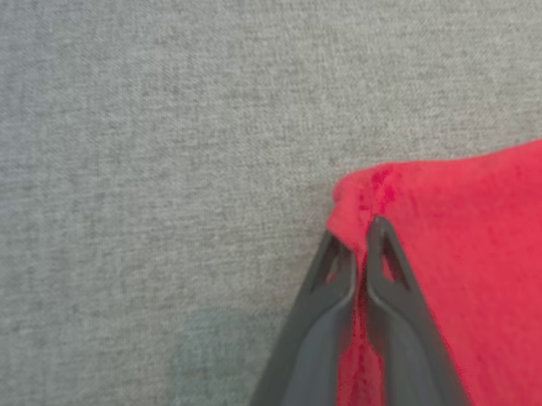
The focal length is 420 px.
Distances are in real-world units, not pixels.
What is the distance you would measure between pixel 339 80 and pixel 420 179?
0.036 m

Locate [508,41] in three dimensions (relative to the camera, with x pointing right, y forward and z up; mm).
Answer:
(72, 116, 50)

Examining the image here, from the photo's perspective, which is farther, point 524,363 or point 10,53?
point 10,53

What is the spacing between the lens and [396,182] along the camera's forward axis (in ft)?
0.348

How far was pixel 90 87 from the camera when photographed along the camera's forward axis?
12.2 cm

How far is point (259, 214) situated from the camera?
0.108 m

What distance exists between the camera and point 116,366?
102 mm

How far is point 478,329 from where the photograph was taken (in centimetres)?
9.5

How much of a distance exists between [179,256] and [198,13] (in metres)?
0.071

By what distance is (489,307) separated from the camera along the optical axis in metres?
0.096

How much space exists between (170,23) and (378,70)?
0.061 m

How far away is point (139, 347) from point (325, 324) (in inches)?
2.05

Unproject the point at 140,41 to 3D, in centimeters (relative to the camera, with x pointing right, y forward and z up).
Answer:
(-3.6, 12.5, 4.5)

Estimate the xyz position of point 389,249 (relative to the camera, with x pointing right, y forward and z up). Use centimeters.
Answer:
(2.6, 8.9, -1.0)

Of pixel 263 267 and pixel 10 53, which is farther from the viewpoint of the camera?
pixel 10 53

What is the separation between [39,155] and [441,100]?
108 mm

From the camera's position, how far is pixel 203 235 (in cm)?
10.8

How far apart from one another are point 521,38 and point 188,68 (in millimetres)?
99

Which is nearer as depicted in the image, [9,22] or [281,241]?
[281,241]

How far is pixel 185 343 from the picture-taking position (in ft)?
0.334

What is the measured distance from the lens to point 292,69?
11.8cm
